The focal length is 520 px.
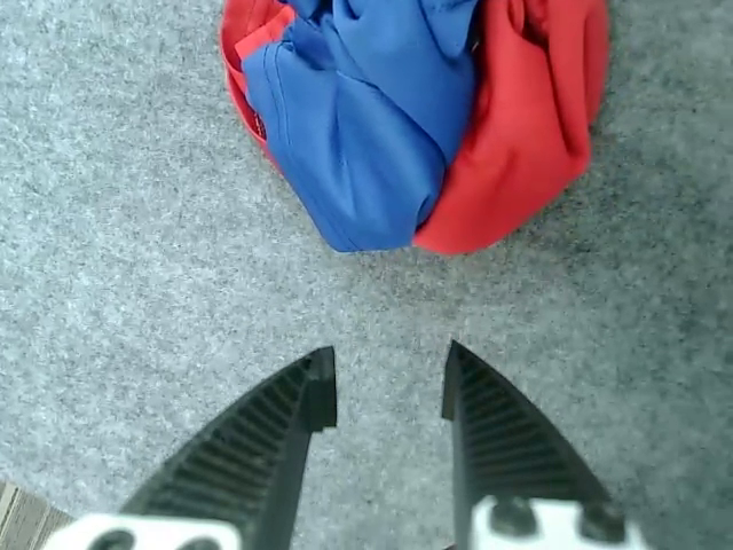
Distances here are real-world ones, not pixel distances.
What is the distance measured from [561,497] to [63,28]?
0.281 meters

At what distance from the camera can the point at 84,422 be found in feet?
0.894

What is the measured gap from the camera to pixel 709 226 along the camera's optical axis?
0.229 meters

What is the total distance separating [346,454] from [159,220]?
14.8 centimetres

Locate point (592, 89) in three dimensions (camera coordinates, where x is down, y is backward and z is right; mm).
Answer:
(-68, -190, 83)

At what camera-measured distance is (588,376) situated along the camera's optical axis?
24.2cm

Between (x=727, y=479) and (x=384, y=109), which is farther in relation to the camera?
(x=727, y=479)

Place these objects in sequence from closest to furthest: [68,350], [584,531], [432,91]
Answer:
[584,531] < [432,91] < [68,350]

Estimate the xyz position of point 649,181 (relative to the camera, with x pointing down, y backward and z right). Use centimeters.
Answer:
(-4.2, -22.8, 12.6)

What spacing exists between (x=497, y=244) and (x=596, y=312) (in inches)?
2.15

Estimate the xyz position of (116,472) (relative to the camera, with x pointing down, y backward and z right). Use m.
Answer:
(0.104, -0.275, -0.132)

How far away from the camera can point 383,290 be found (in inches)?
9.71

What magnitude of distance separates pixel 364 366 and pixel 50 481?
184 mm

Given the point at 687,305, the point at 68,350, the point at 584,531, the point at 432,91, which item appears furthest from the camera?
the point at 68,350

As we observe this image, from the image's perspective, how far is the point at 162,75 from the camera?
24.2cm

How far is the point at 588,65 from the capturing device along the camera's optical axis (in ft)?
0.585

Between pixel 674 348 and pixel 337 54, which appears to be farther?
pixel 674 348

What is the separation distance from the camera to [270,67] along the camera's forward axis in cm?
20.6

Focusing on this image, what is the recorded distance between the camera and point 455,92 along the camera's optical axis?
16.1 centimetres

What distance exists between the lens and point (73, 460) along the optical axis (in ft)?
0.906

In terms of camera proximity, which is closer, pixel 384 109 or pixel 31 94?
pixel 384 109

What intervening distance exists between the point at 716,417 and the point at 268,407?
23.0 centimetres

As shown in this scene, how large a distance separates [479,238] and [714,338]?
0.401 feet
